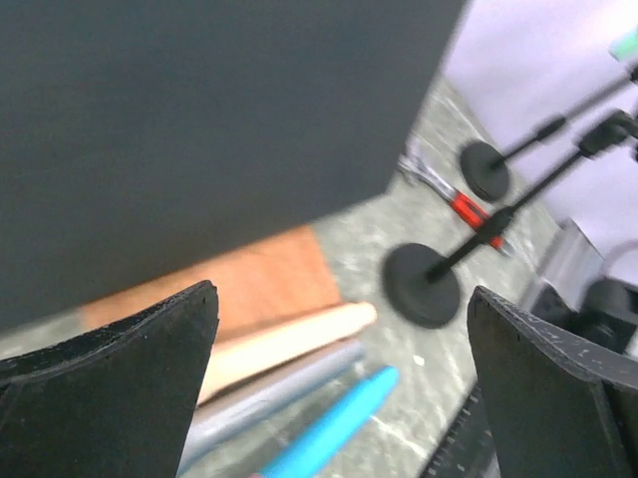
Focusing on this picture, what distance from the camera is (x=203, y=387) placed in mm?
326

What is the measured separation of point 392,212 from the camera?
548 mm

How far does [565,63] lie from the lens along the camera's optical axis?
638 millimetres

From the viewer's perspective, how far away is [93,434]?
0.083 meters

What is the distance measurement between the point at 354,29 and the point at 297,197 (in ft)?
0.506

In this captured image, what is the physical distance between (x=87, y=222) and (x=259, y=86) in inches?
5.48

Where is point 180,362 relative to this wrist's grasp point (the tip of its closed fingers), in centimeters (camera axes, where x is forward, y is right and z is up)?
(-2.8, -4.6, -1.6)

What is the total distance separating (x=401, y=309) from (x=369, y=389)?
4.37 inches

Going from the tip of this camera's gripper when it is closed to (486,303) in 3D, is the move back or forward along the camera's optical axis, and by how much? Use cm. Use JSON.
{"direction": "back", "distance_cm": 2.5}

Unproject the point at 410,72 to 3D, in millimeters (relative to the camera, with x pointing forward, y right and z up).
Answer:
(379, 82, 149)

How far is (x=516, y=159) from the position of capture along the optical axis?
0.760 metres

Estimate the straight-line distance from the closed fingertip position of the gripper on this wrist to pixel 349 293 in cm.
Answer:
32.6

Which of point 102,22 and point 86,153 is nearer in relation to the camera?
point 102,22

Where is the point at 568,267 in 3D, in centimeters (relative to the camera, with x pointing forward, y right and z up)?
(69.0, 42.4, -4.8)

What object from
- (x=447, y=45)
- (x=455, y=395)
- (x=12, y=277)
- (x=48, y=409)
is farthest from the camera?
(x=455, y=395)

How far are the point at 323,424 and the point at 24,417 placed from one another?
33.7cm

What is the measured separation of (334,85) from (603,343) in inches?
16.55

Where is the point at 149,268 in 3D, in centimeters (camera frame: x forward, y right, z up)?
(34.4, -13.0, -2.3)

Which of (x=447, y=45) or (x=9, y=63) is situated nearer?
(x=9, y=63)

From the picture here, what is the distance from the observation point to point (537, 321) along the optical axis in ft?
0.342

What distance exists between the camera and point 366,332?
462 millimetres

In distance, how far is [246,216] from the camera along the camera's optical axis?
1.232 ft

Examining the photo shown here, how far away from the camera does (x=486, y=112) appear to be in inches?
29.80

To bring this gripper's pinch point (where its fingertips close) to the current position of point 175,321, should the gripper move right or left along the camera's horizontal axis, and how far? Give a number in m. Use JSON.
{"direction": "left", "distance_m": 0.046}

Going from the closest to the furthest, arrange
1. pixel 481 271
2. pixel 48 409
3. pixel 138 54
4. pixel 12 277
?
pixel 48 409
pixel 138 54
pixel 12 277
pixel 481 271

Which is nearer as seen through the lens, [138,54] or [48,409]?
[48,409]
